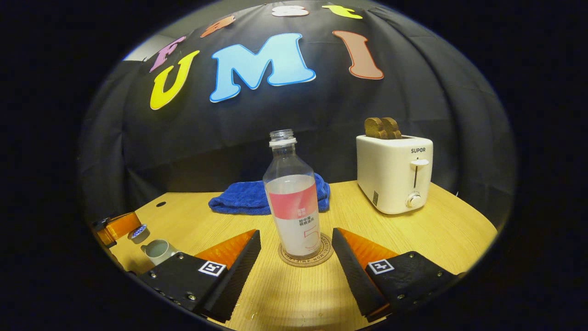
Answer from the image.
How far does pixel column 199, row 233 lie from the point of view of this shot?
9.6 inches.

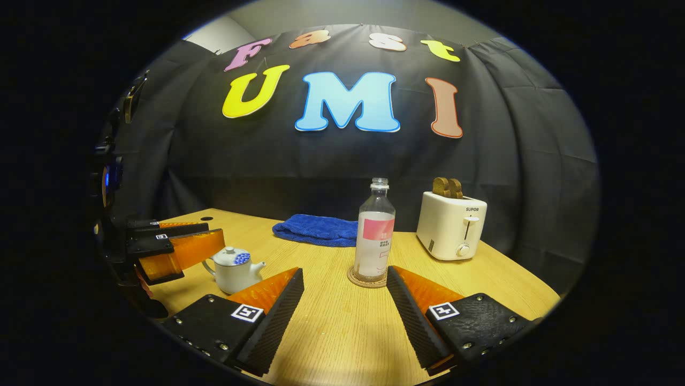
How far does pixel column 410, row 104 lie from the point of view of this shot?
19.3 inches.

